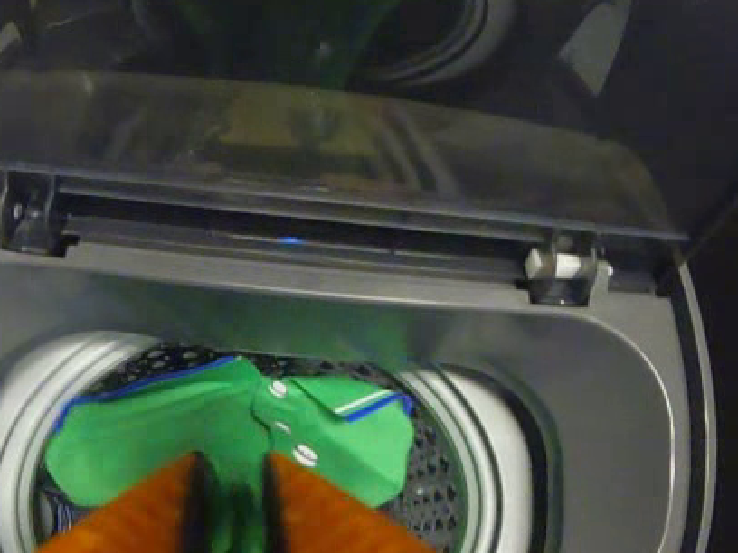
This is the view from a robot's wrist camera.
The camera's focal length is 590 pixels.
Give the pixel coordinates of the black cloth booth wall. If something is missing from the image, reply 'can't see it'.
can't see it
What's the depth of the drum near x=17, y=447 in this frame, in inches? Digits only. If something is missing from the image, reply 'can't see it'.
9.2
distance from camera to pixel x=588, y=266, in inches? Digits only.
10.0
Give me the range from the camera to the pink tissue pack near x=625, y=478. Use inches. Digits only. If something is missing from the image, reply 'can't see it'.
can't see it
